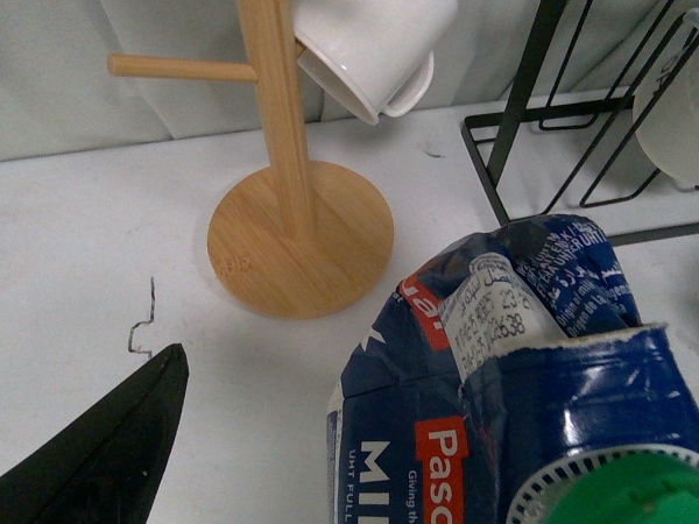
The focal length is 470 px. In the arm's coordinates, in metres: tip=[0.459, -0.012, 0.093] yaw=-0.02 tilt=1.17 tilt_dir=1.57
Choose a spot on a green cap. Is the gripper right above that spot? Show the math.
Green cap: pixel (643, 488)
Where the gripper would land: (360, 420)
Error right in the picture ≈ 0.027 m
Error up in the picture ≈ -0.034 m
Picture right, in the arm's axes = (cos(yaw), sin(yaw)) = (cos(-0.02), sin(-0.02)) = (1.000, -0.020)
Picture up, in the arm's axes = (-sin(yaw), cos(yaw)) = (0.020, 1.000)
Move = error right * picture right + error up * picture up = 0.027 * (1.000, -0.020) + (-0.034) * (0.020, 1.000) = (0.026, -0.035) m
Goal = tip + move = (0.459, -0.012) + (0.026, -0.035) = (0.485, -0.047) m
Length of the move = sqrt(0.026^2 + (-0.035)^2) = 0.044 m
Lined up (within 0.02 m)? 0.044 >= 0.02, so no
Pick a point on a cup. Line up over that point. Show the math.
Cup: pixel (368, 22)
Where the gripper would land: (360, 420)
Error right in the picture ≈ 0.007 m
Error up in the picture ≈ 0.153 m
Picture right, in the arm's axes = (cos(yaw), sin(yaw)) = (cos(-0.02), sin(-0.02)) = (1.000, -0.020)
Picture up, in the arm's axes = (-sin(yaw), cos(yaw)) = (0.020, 1.000)
Move = error right * picture right + error up * picture up = 0.007 * (1.000, -0.020) + 0.153 * (0.020, 1.000) = (0.010, 0.153) m
Goal = tip + move = (0.459, -0.012) + (0.010, 0.153) = (0.469, 0.141) m
Length of the move = sqrt(0.010^2 + 0.153^2) = 0.153 m
Lined up to begin with (within 0.02 m)? 0.153 >= 0.02, so no
